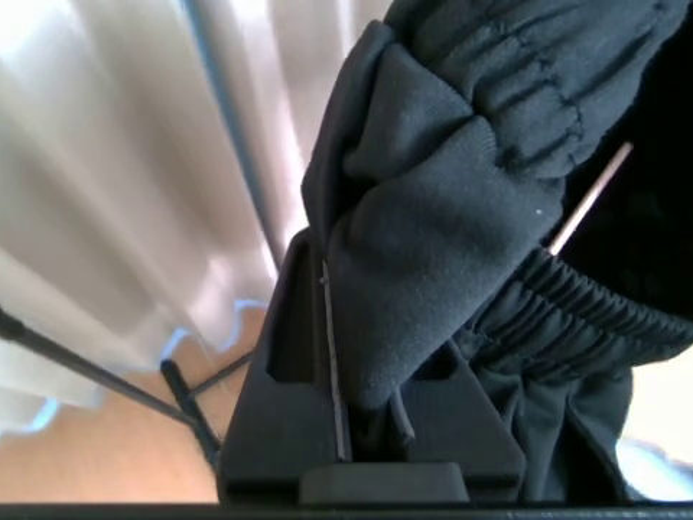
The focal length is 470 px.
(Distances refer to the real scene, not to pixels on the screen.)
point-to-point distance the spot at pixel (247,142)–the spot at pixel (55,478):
105.6 centimeters
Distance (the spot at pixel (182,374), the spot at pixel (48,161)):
79.6 centimeters
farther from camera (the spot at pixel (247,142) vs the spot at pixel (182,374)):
the spot at pixel (182,374)
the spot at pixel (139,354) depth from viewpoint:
120.8 centimeters
